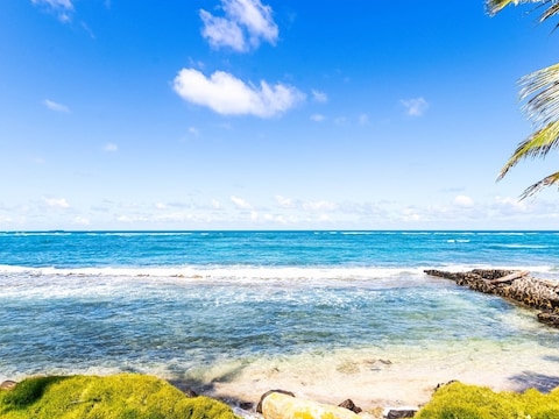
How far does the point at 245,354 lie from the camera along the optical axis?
9.41m

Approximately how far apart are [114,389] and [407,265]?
108 feet

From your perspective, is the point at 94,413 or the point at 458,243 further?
the point at 458,243

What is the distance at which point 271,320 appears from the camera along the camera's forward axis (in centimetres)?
1300

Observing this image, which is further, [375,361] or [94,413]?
[375,361]

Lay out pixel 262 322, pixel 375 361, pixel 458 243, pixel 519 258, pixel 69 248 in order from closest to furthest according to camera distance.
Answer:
pixel 375 361 < pixel 262 322 < pixel 519 258 < pixel 69 248 < pixel 458 243

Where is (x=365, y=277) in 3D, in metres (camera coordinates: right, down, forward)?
(6.24, 5.01, 25.99)

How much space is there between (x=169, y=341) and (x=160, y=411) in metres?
7.23

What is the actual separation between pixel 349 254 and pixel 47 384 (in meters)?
44.3

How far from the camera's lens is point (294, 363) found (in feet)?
29.0

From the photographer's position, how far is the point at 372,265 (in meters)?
34.1

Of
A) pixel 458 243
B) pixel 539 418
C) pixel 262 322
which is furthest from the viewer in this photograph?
pixel 458 243

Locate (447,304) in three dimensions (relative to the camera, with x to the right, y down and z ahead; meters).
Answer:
(7.74, 4.39, 16.48)

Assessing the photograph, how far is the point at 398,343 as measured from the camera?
1040 centimetres

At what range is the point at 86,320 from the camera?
1281 cm

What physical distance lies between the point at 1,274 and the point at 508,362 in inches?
1285

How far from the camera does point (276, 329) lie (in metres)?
11.8

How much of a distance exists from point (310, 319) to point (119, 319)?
7181 mm

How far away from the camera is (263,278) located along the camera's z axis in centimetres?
2534

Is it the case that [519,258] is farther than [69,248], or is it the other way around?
[69,248]

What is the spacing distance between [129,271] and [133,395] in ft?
91.0

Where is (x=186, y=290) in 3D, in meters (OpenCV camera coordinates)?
(-5.24, 4.57, 19.63)

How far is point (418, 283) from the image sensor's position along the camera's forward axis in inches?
913
